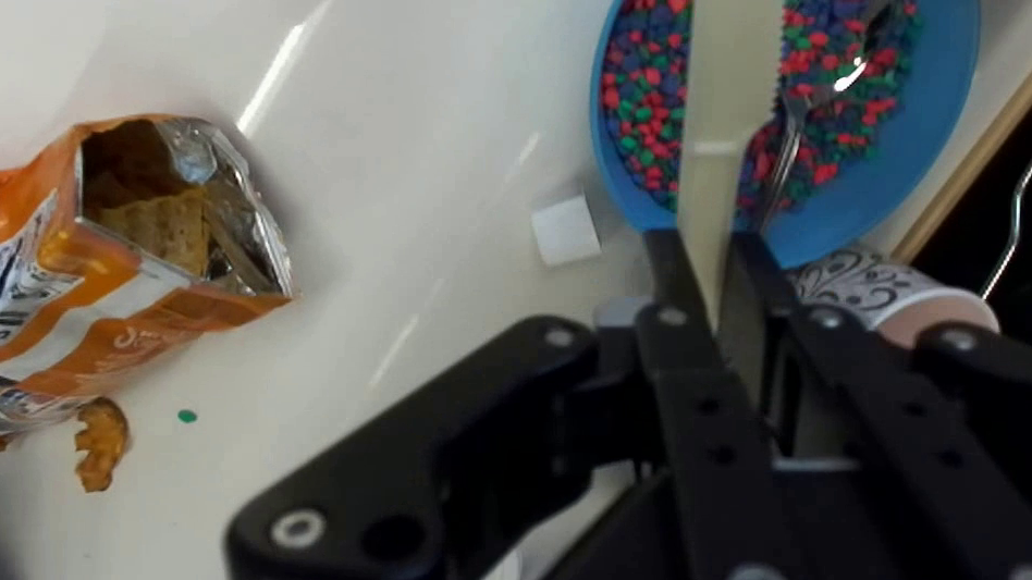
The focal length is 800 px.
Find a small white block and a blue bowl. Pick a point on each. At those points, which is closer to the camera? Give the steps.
Small white block: at (566, 232), depth ≈ 37.5 cm
Blue bowl: at (946, 49), depth ≈ 32.1 cm
Depths: 32.1 < 37.5
Answer: blue bowl
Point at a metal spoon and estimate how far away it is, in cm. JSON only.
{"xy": [788, 150], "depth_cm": 32.5}
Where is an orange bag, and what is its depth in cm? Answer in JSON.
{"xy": [64, 276], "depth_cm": 25.5}
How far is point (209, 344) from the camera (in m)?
0.369
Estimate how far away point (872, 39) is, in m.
0.326
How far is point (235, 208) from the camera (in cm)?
32.1
